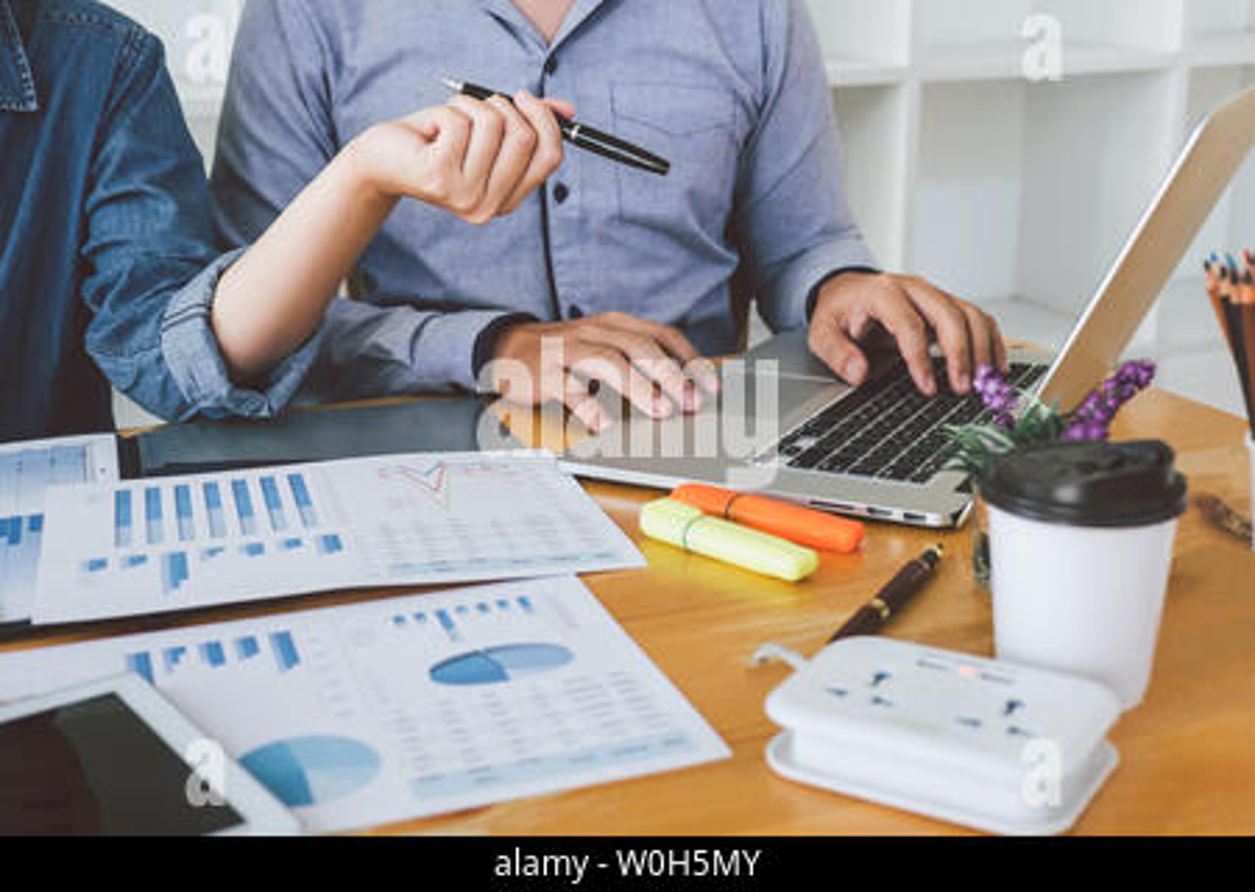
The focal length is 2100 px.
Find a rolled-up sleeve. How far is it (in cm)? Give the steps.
Position in the image: (163, 263)
Opposite edges: (129, 45), (196, 416)
Apparent size = sqrt((196 - 129)^2 + (416 - 45)^2) = 377 px
True size: about 25.5 cm
Depth = focal length * true size / apparent size = 2100 * 25.5 / 377 = 142.0 cm
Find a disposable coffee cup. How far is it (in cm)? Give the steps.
Position in the image: (1083, 558)
Opposite edges: (1083, 444), (1083, 675)
Apparent size = 675 - 444 = 231 px
True size: about 10.2 cm
Depth = focal length * true size / apparent size = 2100 * 10.2 / 231 = 92.7 cm
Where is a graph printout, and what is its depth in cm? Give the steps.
Position in the image: (319, 531)
Opposite edges: (46, 553), (603, 514)
Apparent size = sqrt((603 - 46)^2 + (553 - 514)^2) = 558 px
True size: about 29.2 cm
Depth = focal length * true size / apparent size = 2100 * 29.2 / 558 = 109.9 cm
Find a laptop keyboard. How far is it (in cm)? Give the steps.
Position in the image: (891, 427)
Opposite edges: (782, 458), (1044, 372)
Apparent size = sqrt((1044 - 782)^2 + (458 - 372)^2) = 276 px
True size: about 16.2 cm
Depth = focal length * true size / apparent size = 2100 * 16.2 / 276 = 123.3 cm
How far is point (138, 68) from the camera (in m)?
1.463
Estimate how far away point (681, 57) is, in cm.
161.1
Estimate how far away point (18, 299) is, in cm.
146.8
